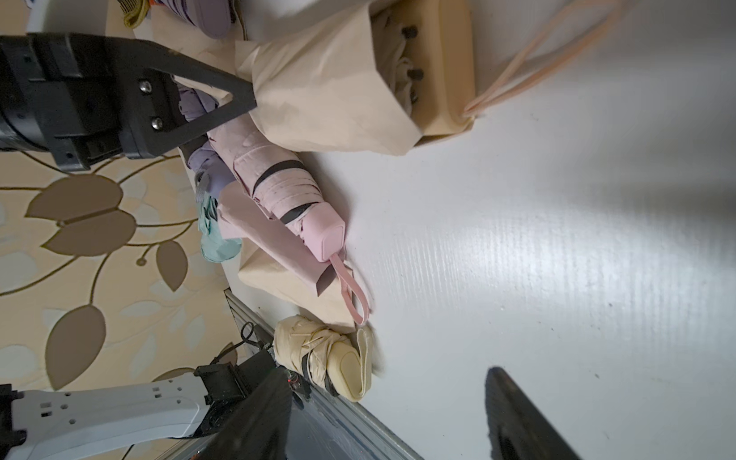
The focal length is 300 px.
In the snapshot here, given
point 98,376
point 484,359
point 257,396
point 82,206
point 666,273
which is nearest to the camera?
point 257,396

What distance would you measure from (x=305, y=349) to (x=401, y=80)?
283 mm

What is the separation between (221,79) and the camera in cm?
19.2

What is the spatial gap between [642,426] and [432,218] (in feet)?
0.43

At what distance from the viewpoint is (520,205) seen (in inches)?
5.28

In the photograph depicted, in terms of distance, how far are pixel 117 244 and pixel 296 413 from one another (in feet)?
1.67

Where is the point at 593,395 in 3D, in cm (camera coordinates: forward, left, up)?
(14.3, -11.0, -7.5)

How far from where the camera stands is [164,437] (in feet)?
1.47

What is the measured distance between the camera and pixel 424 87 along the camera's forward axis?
0.390 ft

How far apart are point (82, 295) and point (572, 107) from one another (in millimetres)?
880

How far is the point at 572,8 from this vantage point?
9.5cm

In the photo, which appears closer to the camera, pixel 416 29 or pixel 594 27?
pixel 594 27

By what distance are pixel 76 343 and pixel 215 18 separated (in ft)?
2.44

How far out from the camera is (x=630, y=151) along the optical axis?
0.324 ft

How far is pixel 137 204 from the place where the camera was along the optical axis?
0.69 meters

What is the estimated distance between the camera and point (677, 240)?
0.10 m

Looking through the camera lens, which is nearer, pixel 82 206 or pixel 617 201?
pixel 617 201

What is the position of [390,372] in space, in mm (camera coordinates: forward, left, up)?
(278, -22, -121)

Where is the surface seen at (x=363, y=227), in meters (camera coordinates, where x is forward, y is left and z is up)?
(0.227, 0.002, 0.002)

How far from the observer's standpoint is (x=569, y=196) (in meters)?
0.12

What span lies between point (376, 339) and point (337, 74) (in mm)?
217

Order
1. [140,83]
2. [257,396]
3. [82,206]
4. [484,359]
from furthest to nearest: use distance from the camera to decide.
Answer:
[82,206], [140,83], [484,359], [257,396]
